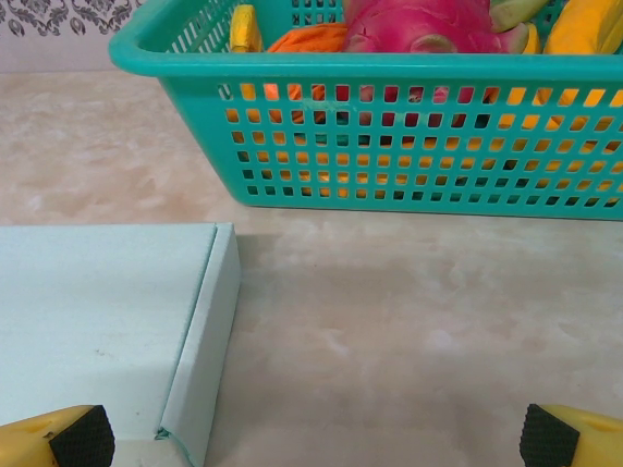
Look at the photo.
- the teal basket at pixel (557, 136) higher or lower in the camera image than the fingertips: Higher
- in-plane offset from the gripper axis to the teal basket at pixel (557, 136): Right 11 cm and up 4 cm
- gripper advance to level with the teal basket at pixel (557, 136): 13 cm
